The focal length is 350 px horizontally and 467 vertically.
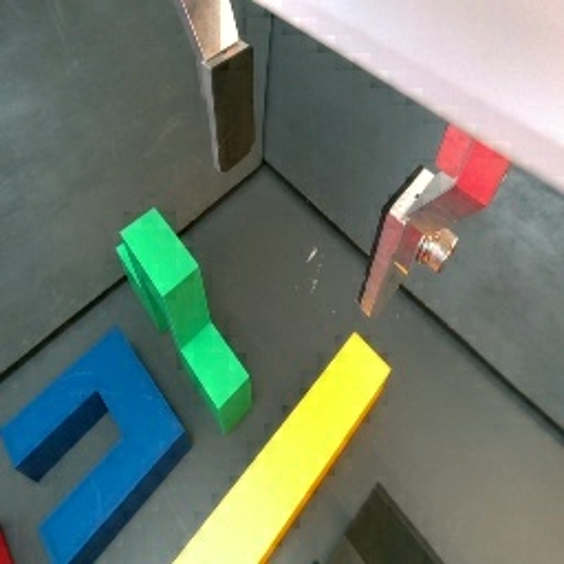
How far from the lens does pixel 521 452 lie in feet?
0.923

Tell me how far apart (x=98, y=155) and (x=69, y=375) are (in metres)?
0.160

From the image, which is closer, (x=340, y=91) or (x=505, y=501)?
(x=505, y=501)

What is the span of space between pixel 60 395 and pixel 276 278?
207 mm

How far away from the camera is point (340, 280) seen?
1.187 ft

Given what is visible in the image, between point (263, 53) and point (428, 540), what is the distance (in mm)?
413

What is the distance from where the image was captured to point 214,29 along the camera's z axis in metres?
0.140

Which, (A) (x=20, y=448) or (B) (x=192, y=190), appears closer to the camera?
(A) (x=20, y=448)

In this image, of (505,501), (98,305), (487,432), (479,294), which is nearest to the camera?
(505,501)

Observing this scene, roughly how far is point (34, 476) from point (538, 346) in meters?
0.419

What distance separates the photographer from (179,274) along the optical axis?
23.8 cm

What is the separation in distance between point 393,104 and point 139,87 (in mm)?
260

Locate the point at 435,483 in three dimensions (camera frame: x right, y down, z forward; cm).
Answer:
(12.6, 11.8, 27.1)

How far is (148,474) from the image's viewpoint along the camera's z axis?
24.9 cm

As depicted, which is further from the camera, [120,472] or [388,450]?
[388,450]

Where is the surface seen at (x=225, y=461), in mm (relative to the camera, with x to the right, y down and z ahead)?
(-40, 107, 278)

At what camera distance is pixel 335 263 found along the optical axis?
0.373 metres

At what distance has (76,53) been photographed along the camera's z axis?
316mm

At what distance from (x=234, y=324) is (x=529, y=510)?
10.47 inches

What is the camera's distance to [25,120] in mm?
301

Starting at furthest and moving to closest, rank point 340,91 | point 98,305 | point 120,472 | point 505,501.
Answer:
point 340,91
point 98,305
point 505,501
point 120,472

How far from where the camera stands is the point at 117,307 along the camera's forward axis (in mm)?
345

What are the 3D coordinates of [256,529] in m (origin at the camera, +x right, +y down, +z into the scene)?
(-0.012, 0.119, 0.222)
